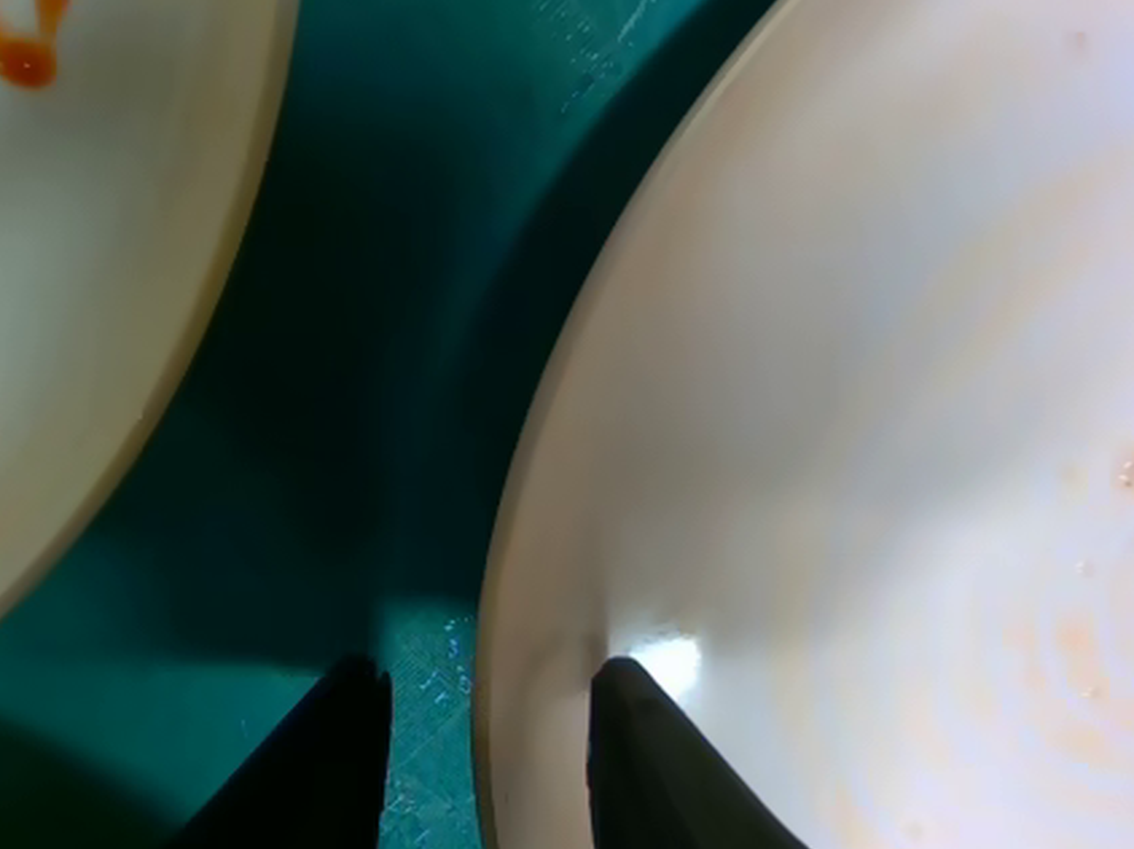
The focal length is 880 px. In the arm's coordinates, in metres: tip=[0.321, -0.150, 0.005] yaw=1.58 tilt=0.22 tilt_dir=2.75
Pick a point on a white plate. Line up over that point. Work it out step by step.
White plate: at (931, 471)
Spot straight below the gripper: (480, 681)
Error right in the image ~ 0.053 m
Error up in the image ~ 0.023 m
Image right, in the arm's axes = (cos(yaw), sin(yaw)) = (cos(1.58), sin(1.58)) = (-0.009, 1.000)
Image up, in the arm's axes = (-sin(yaw), cos(yaw)) = (-1.000, -0.009)
Move = error right * image right + error up * image up = 0.053 * (-0.009, 1.000) + 0.023 * (-1.000, -0.009) = (-0.023, 0.053) m
New position = tip + move = (0.321, -0.150) + (-0.023, 0.053) = (0.298, -0.097) m
Length of the move = sqrt((-0.023)**2 + 0.053**2) = 0.058 m
Lined up already (within 0.02 m)? 0.058 >= 0.02, so no
